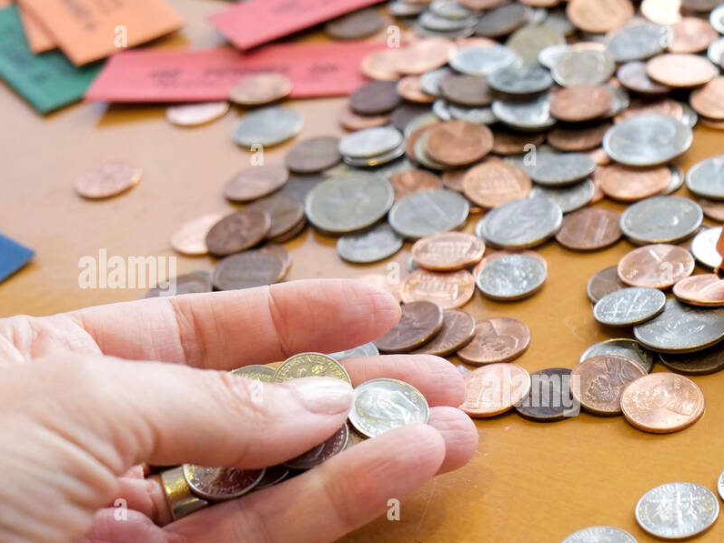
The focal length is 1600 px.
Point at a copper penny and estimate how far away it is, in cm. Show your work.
Pixel: (632, 181)
Edge pixels: (597, 181), (669, 181)
Size in pixels = 669 − 597 = 72 px
True size ≈ 1.9 cm
Distance = focal length × true size ÷ size in pixels = 1600 × 1.9 ÷ 72 = 42.2 cm
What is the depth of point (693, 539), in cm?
31.1
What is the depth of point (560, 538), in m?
0.317
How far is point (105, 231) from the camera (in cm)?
43.1
